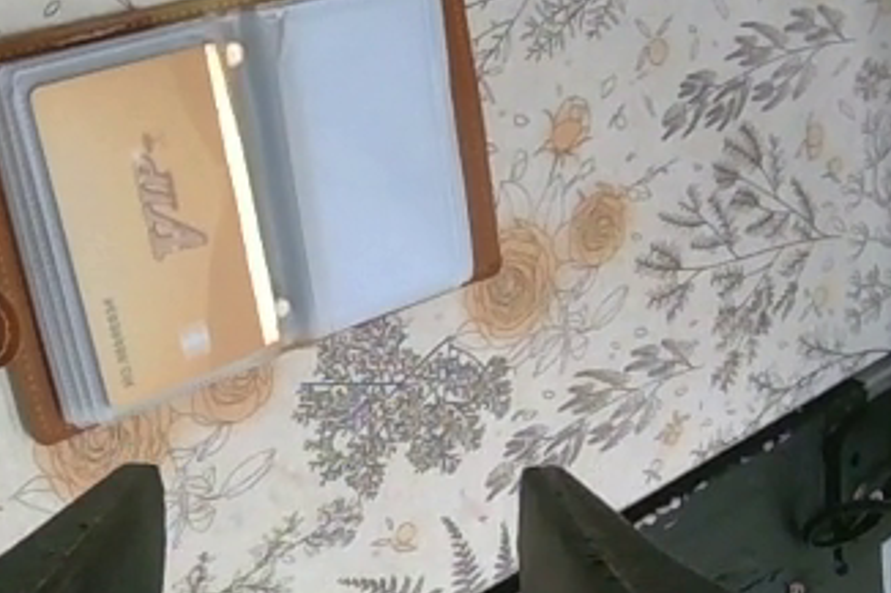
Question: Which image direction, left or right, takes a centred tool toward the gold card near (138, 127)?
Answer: left

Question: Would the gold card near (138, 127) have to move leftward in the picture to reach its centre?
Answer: no

